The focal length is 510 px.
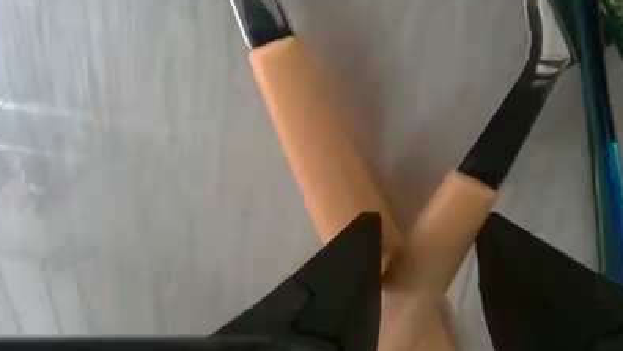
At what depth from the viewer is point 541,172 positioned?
0.098 metres

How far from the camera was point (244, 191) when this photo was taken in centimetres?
12.1

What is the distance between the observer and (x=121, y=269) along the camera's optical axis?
144 millimetres

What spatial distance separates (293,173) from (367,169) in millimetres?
17

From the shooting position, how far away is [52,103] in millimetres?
120

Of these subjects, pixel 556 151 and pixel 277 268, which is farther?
pixel 277 268

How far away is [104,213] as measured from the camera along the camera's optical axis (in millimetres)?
134

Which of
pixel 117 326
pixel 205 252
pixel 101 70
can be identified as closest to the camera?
pixel 101 70

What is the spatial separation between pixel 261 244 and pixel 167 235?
0.024 metres

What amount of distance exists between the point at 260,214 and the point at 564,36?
77 mm

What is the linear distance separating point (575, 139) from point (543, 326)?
41mm

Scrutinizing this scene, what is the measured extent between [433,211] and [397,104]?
2.2 cm

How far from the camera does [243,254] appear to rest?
5.17 inches

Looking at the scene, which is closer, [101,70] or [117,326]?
[101,70]

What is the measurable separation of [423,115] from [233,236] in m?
0.057

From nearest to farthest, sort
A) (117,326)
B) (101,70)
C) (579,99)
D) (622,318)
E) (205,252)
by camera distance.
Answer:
(622,318), (579,99), (101,70), (205,252), (117,326)

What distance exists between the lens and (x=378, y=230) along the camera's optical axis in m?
0.095

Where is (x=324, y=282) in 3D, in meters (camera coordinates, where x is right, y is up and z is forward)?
(0.002, -0.015, 0.073)

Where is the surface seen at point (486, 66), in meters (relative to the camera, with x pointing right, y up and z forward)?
(0.033, 0.020, 0.091)

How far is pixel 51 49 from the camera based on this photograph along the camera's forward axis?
113mm

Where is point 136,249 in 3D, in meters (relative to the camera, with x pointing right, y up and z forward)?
(-0.044, -0.019, 0.139)

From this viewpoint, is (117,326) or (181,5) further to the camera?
(117,326)

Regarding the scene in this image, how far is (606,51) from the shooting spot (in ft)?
0.271
